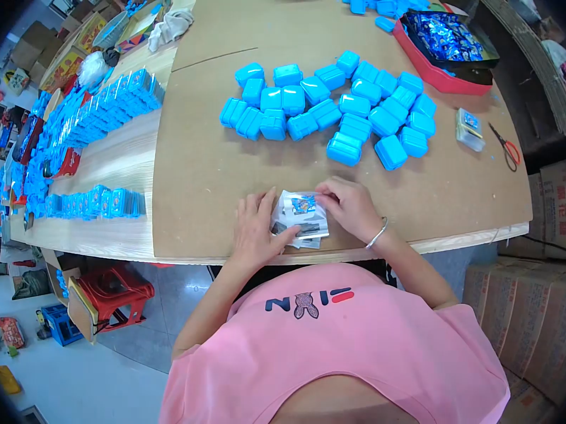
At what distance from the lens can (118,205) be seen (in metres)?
0.365

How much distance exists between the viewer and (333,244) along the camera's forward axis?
38.9 cm

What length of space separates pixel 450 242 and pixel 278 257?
1.205 feet

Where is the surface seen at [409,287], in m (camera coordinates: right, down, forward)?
(0.216, 0.129, 0.312)

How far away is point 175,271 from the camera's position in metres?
1.195

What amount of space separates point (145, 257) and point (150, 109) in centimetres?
39.0

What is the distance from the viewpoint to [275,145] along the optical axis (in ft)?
1.360

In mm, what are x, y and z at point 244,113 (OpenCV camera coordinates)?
(-75, -191, 387)

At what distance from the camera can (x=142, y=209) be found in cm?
44.6

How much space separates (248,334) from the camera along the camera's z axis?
8.93 inches

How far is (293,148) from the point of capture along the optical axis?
41.2 centimetres

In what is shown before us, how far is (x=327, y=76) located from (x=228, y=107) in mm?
211

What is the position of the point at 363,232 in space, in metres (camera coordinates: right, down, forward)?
(0.126, 0.032, 0.326)

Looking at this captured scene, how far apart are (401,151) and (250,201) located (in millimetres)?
283

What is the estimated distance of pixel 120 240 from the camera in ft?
1.499

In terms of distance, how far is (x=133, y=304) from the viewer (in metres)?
1.027

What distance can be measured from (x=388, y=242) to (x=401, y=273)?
0.209 feet

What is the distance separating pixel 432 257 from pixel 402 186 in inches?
37.49
